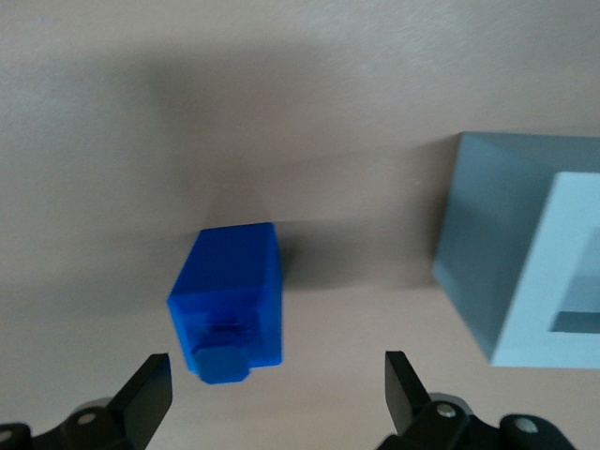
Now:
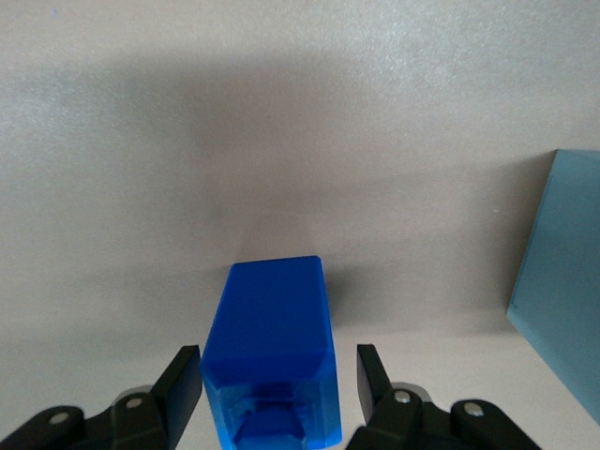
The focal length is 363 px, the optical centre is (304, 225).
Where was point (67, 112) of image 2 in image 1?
[56, 101]
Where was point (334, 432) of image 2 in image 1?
[274, 356]
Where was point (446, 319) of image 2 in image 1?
[382, 275]
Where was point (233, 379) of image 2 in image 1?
[193, 309]
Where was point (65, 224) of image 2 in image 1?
[56, 197]
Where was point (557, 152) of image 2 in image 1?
[462, 134]
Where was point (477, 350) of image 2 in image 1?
[410, 302]
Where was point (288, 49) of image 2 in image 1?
[238, 49]
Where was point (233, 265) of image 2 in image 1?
[201, 231]
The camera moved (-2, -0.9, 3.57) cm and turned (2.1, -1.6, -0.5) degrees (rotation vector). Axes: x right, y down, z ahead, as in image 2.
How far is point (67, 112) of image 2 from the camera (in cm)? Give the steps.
In image 1: (56, 101)
Lens distortion: small
With the camera's turn undone = (56, 101) rotated by (-2.1, 1.6, 0.5) degrees = (74, 116)
Disparity in x = 74 - 67 = 7 px, too small to triangulate
Depth ≈ 15.4 cm
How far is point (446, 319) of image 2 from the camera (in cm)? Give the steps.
In image 1: (382, 275)
Lens distortion: small
With the camera's turn undone = (382, 275) rotated by (-2.1, 1.6, 0.5) degrees = (393, 290)
Disparity in x = 393 - 446 = -53 px
Pixels from centre = 393 - 304 = 89 px
Depth = (focal length × move right - pixels from centre × move ahead) / disparity = (363 × (-2) - 89 × 3.57) / (-53) = (-726 - 317.73) / (-53) = -1043.73 / (-53) = 19.7 cm
